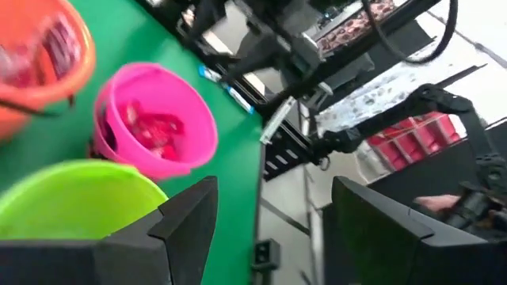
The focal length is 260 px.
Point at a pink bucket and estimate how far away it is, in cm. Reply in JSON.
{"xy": [143, 82], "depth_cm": 34.5}
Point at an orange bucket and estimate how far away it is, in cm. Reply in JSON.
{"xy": [25, 14], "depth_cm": 25.8}
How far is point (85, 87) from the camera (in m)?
0.38
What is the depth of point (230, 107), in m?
0.66
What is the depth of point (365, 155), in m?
4.47
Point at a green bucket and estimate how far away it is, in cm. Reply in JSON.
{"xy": [83, 198], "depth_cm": 24.8}
